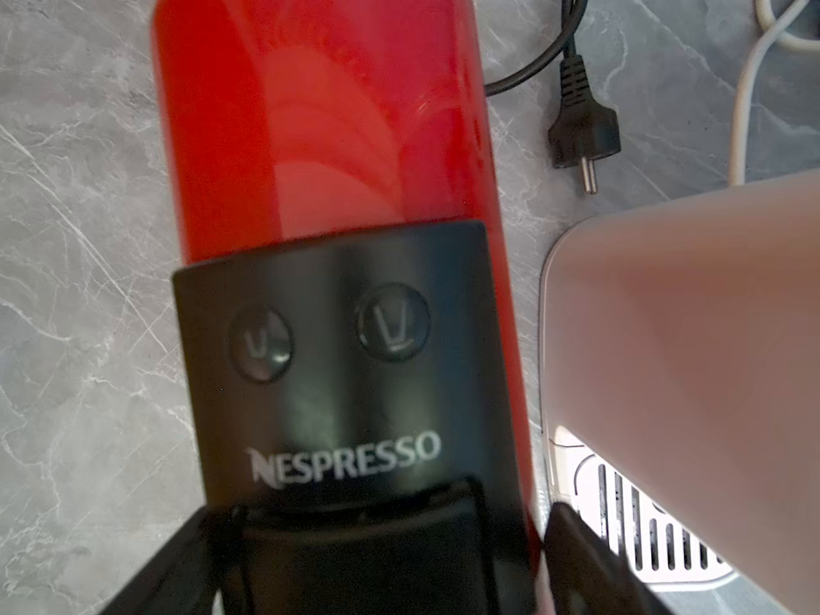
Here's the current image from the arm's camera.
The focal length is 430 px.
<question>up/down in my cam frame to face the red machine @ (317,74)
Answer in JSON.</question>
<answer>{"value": "up"}</answer>
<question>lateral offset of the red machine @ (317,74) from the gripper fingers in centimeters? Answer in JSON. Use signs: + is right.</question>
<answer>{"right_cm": -1.2}</answer>
